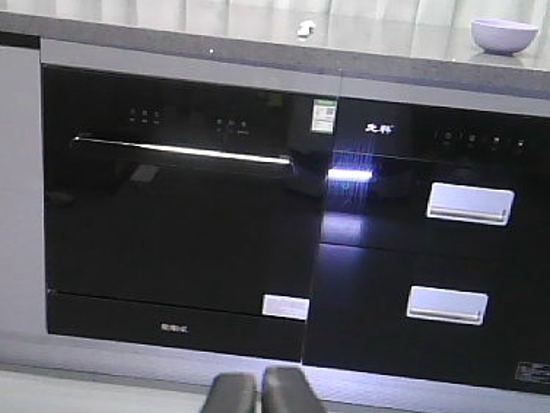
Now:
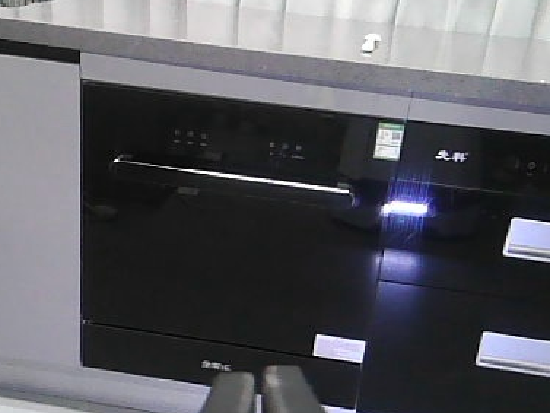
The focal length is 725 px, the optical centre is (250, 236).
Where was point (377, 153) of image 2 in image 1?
[313, 128]
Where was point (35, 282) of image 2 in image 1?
[1, 255]
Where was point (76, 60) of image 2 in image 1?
[37, 46]
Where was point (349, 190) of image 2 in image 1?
[290, 161]
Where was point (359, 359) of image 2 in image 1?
[304, 316]
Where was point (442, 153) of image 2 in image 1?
[371, 126]
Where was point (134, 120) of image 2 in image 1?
[92, 100]
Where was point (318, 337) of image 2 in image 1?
[267, 297]
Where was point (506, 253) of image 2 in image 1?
[429, 214]
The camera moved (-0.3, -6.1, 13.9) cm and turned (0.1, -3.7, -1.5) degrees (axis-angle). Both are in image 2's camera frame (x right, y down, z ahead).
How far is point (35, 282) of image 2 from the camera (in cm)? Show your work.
Match in image 1: (1, 255)
Lens distortion: small
Without the rotation = (1, 255) rotated by (-0.1, 3.7, 1.5) degrees = (52, 250)
Disparity in y = 250 - 282 = -32 px
Pixels from centre = 250 - 236 = 14 px
Depth = (focal length · move down - pixels from centre · move ahead) / disparity = (725 · (-6.1) - 14 · 13.9) / (-32) = (-4422.5 - 194.6) / (-32) = -4617.1 / (-32) = 144.3 cm
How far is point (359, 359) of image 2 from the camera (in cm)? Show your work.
Match in image 1: (304, 316)
Lens distortion: small
Without the rotation = (304, 316) rotated by (-0.1, 3.7, 1.5) degrees = (349, 320)
Disparity in y = 320 - 359 = -39 px
Pixels from centre = 320 - 236 = 84 px
Depth = (focal length · move down - pixels from centre · move ahead) / disparity = (725 · (-6.1) - 84 · 13.9) / (-39) = (-4422.5 - 1167.6) / (-39) = -5590.1 / (-39) = 143.3 cm
